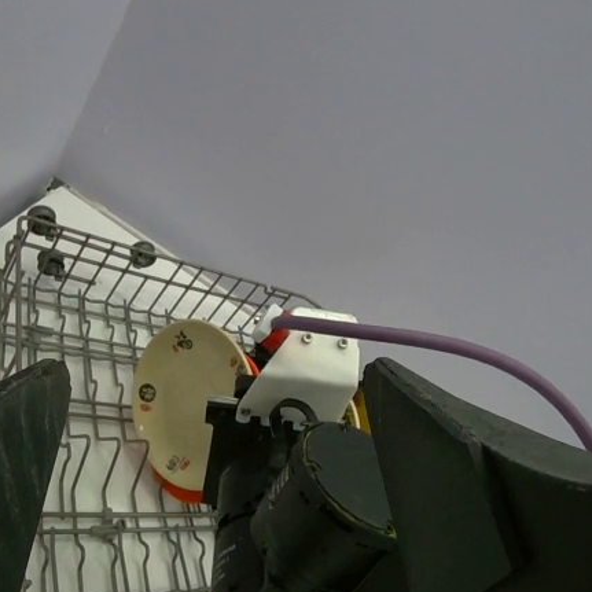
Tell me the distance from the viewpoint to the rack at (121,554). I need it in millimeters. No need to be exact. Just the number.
445
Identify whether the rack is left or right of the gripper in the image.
left
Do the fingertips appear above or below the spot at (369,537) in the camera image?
above
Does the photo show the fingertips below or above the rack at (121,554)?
above
